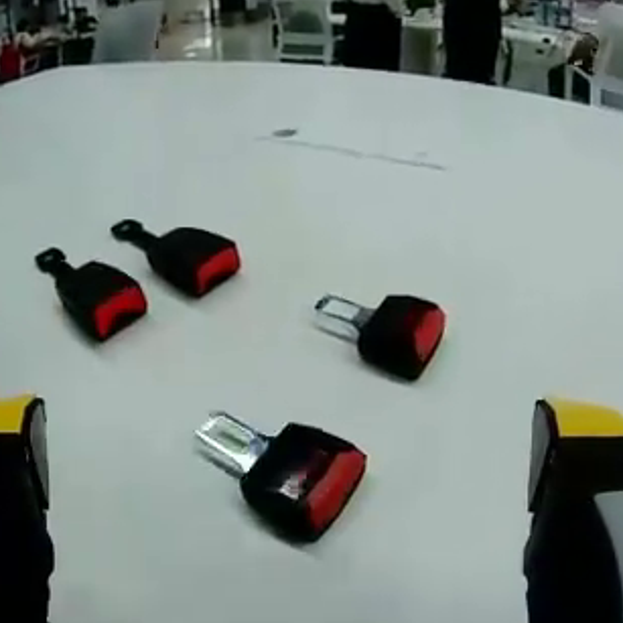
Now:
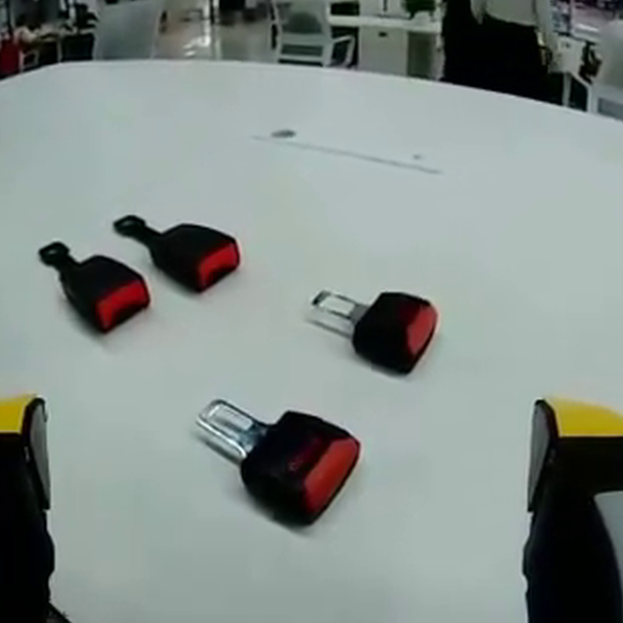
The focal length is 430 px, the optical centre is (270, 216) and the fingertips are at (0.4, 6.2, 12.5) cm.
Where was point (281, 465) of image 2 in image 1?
[283, 480]
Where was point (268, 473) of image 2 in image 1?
[271, 489]
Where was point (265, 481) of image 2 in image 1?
[268, 496]
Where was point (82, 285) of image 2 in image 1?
[78, 292]
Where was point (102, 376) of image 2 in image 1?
[99, 386]
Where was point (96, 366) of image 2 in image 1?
[93, 376]
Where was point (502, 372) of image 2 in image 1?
[509, 374]
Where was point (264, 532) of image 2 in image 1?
[267, 549]
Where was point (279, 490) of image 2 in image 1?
[282, 506]
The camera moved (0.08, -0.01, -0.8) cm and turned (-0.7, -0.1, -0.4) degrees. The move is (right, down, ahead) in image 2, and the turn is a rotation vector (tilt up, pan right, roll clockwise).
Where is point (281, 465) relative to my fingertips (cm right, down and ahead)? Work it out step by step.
Same point in image 1: (283, 480)
Lens distortion: too large to triangulate
Depth ≈ 18.1 cm
Right of the camera ≈ 0.5 cm
Down from the camera ≈ 11.9 cm
Offset = (right, down, depth) − fingertips = (0.5, 11.9, 18.1) − (0.4, 6.2, 12.5) = (0.1, 5.7, 5.6) cm
Would the fingertips close on that exact spot? no
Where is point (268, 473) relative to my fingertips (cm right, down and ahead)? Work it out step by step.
Same point in image 1: (271, 489)
Lens distortion: too large to triangulate
Depth ≈ 18.0 cm
Right of the camera ≈ -0.1 cm
Down from the camera ≈ 12.4 cm
Offset = (right, down, depth) − fingertips = (-0.1, 12.4, 18.0) − (0.4, 6.2, 12.5) = (-0.5, 6.2, 5.5) cm
Would the fingertips close on that exact spot? no
